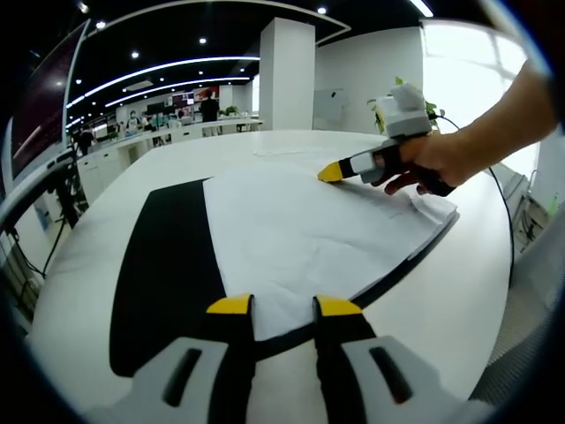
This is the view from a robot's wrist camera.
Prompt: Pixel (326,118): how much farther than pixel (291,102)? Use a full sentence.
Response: Behind pixel (291,102), at a greater camera distance, sits pixel (326,118), by 0.65 metres.

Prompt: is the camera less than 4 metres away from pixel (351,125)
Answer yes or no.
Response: Yes.

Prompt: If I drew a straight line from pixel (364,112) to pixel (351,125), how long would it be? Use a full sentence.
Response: Going straight from pixel (364,112) to pixel (351,125) covers 0.37 metres.

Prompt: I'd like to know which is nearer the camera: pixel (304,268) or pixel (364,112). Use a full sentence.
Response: Pixel (304,268) and pixel (364,112) differ in depth, and the closer of them is pixel (304,268).

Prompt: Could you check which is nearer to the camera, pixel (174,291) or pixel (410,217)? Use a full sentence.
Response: When pixel (174,291) and pixel (410,217) are compared by distance to the camera, the closer is pixel (174,291).

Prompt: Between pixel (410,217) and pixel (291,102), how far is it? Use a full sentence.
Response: The distance of pixel (291,102) from pixel (410,217) is about 2.93 metres.

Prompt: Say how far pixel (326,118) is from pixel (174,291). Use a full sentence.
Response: distance from pixel (326,118) to pixel (174,291) is roughly 3.71 metres

